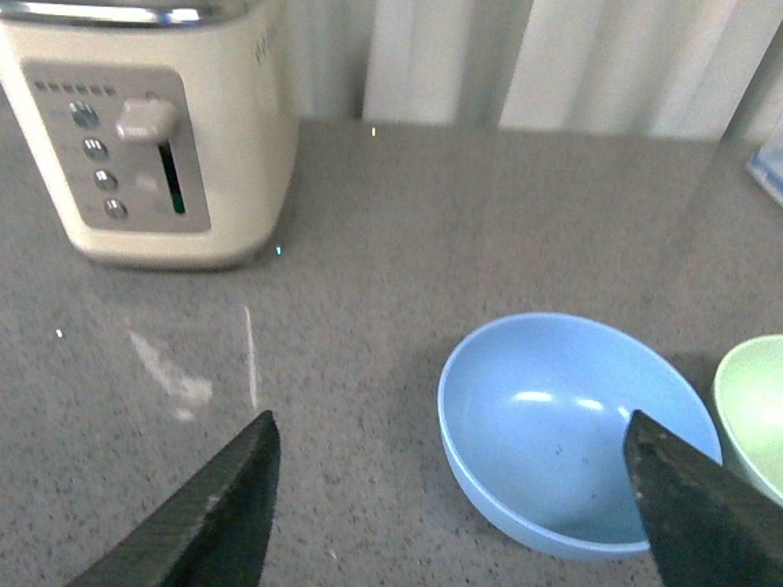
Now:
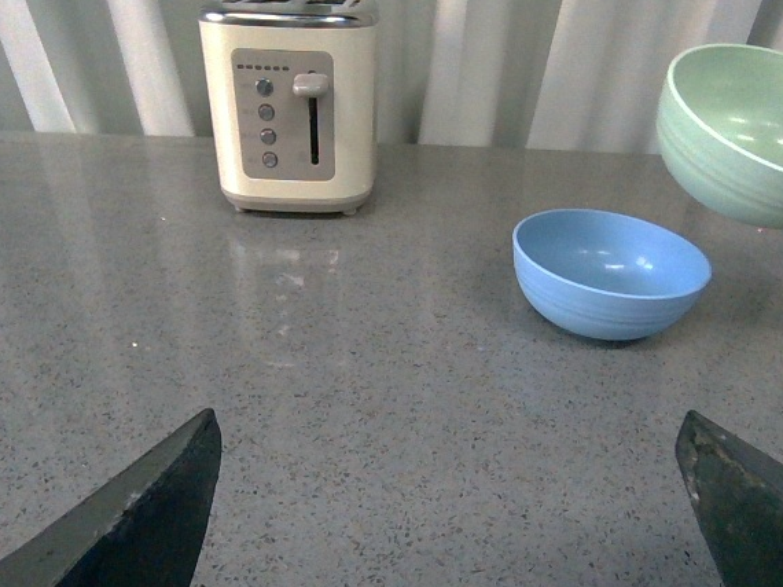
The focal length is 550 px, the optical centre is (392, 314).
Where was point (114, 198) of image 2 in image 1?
out of view
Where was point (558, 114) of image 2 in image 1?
[540, 86]
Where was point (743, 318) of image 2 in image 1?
hidden
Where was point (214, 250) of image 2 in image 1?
[47, 339]
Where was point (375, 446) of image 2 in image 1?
out of view
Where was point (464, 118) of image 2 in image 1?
[420, 90]
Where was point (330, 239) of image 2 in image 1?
[210, 314]
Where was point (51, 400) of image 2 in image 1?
out of view
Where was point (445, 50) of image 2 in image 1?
[392, 1]
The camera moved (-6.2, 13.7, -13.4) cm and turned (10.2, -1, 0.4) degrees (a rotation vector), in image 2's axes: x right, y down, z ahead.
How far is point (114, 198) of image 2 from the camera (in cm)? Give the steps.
Match in image 1: out of view, so can't triangulate
Depth by eye ~ 57.9 cm
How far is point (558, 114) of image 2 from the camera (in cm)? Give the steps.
Match in image 1: (540, 86)
Lens distortion: small
Without the rotation = (540, 86) rotated by (-10.2, 1, -0.4) degrees = (541, 192)
Disparity in y = 192 - 114 = 78 px
Pixels from centre = 192 - 314 = -122 px
Depth = (focal length * move down - pixels from centre * move ahead) / disparity = (550 * 13.7 - (-122) * (-13.4)) / 78 = (7535 - 1634.8) / 78 = 5900.2 / 78 = 75.6 cm
